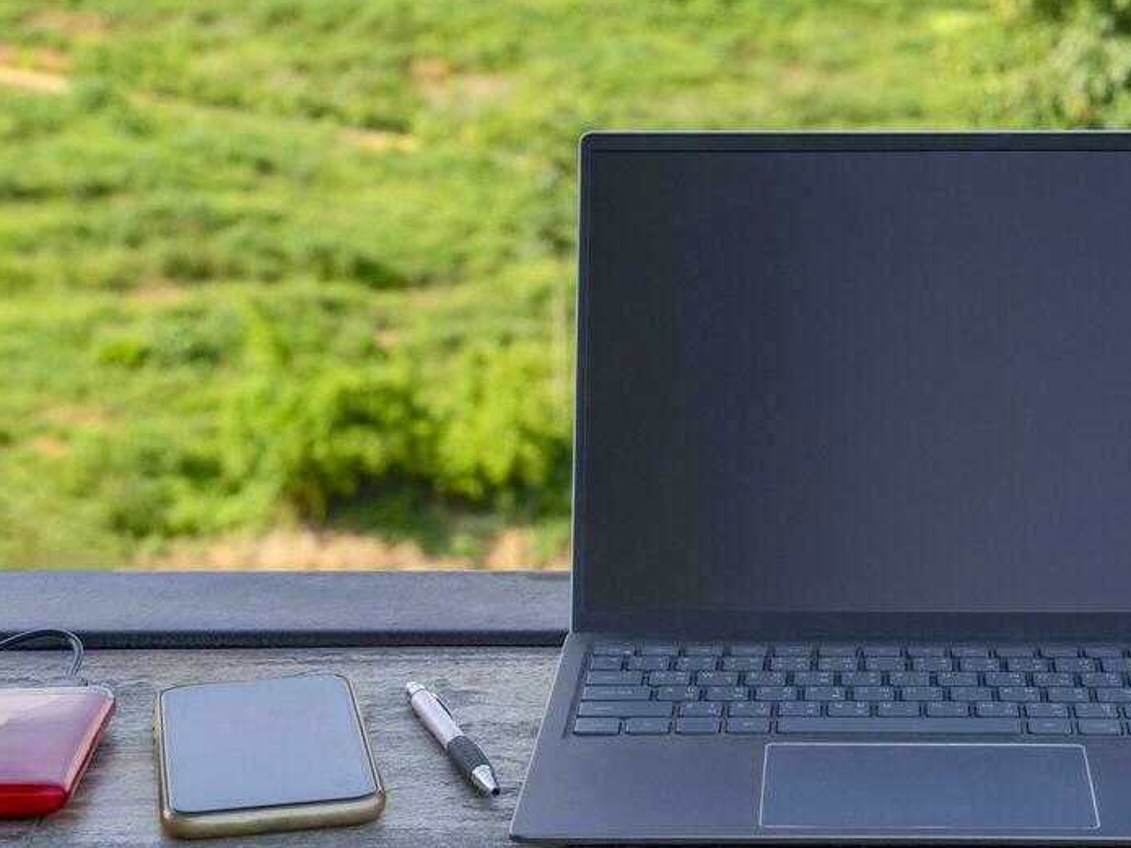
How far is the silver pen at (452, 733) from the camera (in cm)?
82.2
